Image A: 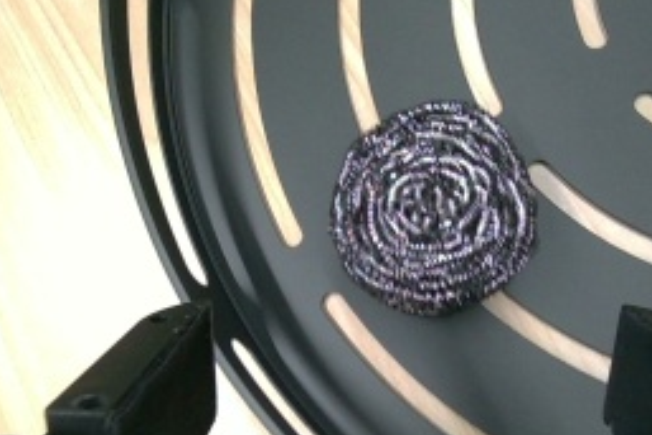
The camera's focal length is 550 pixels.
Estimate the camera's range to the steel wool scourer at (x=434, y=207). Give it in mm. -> 147 millimeters.
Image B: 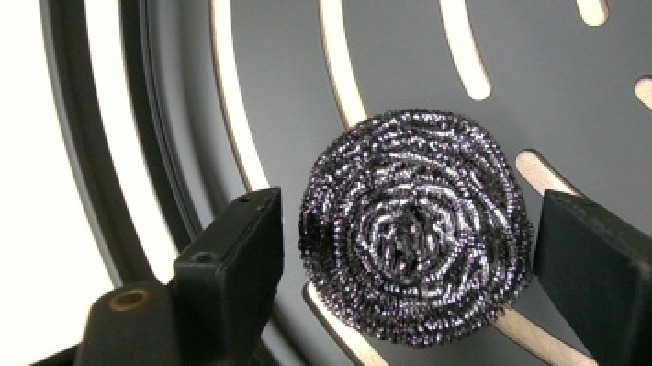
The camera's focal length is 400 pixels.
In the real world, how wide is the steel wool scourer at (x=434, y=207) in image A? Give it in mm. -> 55 millimeters.
